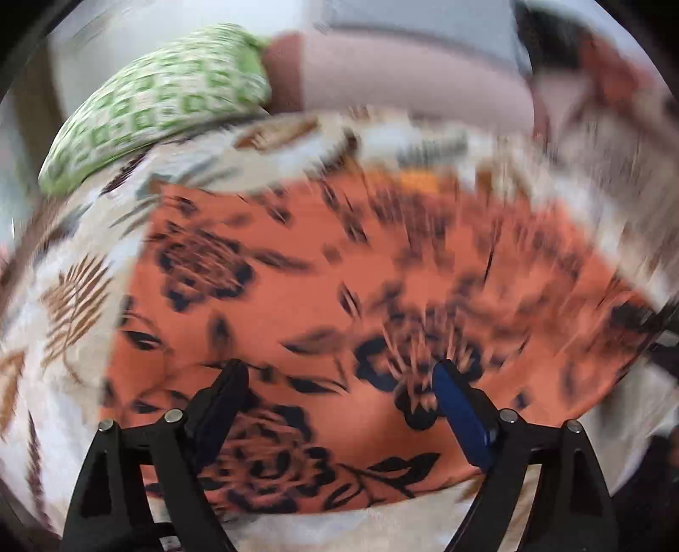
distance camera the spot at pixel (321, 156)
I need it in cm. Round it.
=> Roughly 31 cm.
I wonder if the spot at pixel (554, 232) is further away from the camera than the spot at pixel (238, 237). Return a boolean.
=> True
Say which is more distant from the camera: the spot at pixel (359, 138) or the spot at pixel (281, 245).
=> The spot at pixel (359, 138).
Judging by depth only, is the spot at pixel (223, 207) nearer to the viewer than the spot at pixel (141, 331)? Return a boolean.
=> False
